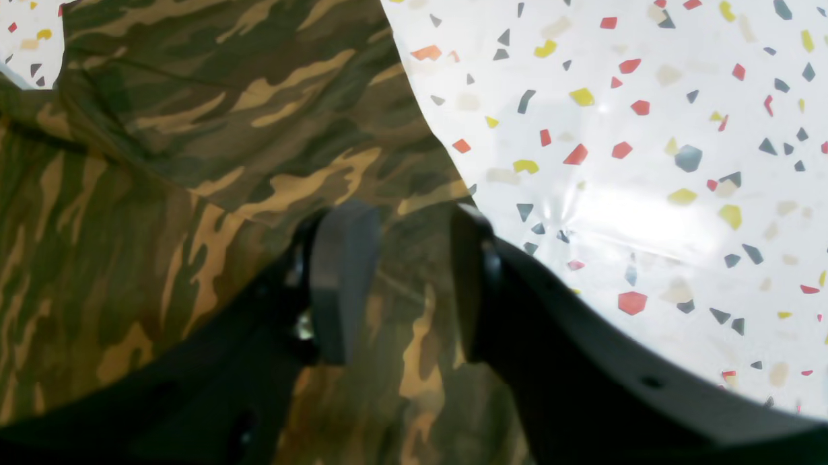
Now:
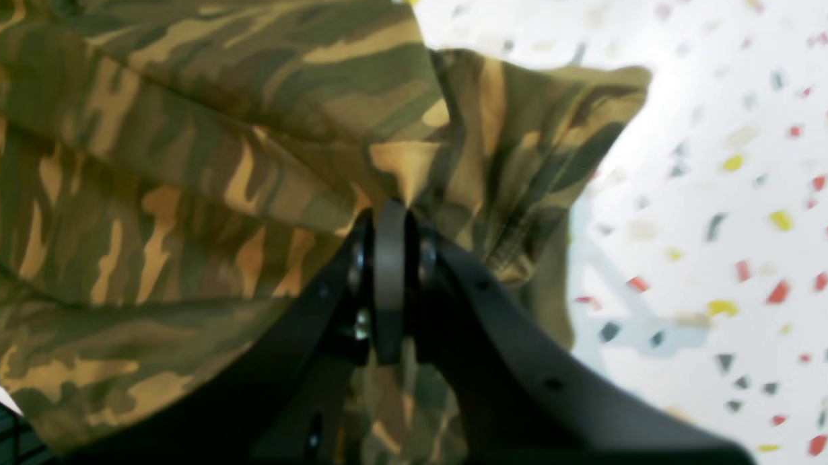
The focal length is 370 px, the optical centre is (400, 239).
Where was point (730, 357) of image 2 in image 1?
out of view
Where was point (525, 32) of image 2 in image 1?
out of view
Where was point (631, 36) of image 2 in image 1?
out of view
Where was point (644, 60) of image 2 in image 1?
out of view
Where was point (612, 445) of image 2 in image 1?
on the gripper
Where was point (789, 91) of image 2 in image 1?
out of view
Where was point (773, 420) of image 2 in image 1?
out of view
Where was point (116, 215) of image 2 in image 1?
out of view
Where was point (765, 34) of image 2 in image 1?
out of view
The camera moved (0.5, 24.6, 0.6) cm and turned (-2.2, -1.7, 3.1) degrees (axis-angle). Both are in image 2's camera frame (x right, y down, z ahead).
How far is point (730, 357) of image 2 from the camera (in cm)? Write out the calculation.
In image 1: out of view, so can't triangulate
Depth ~ 15.9 cm
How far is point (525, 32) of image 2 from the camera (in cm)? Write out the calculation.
In image 1: out of view, so can't triangulate
Depth ~ 18.1 cm
